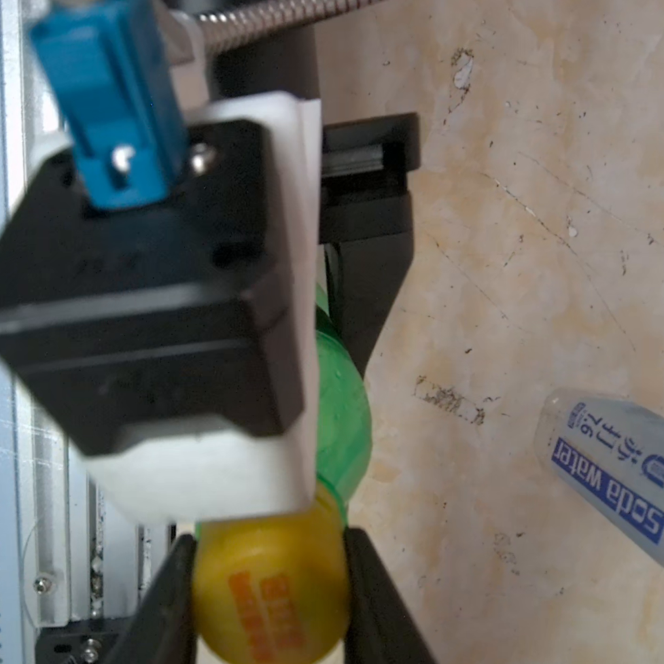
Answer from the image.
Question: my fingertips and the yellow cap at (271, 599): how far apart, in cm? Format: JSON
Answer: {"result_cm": 1.8}

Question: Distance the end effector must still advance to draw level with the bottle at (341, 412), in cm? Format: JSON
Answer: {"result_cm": 4.0}

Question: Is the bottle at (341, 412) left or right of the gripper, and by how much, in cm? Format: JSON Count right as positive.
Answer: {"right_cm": 1.9}

